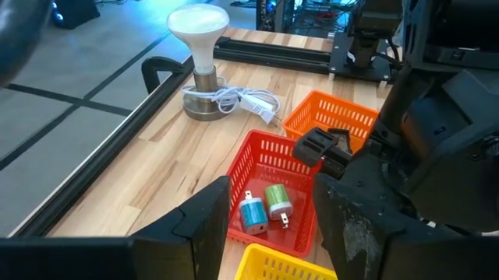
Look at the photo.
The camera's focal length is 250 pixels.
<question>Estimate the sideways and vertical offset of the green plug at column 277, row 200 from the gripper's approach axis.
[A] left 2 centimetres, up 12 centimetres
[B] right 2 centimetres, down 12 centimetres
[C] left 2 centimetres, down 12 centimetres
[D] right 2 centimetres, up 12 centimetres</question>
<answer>[B] right 2 centimetres, down 12 centimetres</answer>
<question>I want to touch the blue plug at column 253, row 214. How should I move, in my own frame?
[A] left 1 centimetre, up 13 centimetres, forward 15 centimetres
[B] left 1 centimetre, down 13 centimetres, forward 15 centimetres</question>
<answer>[B] left 1 centimetre, down 13 centimetres, forward 15 centimetres</answer>
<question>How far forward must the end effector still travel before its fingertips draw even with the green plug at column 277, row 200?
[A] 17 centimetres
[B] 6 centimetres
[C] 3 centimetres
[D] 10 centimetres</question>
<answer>[A] 17 centimetres</answer>
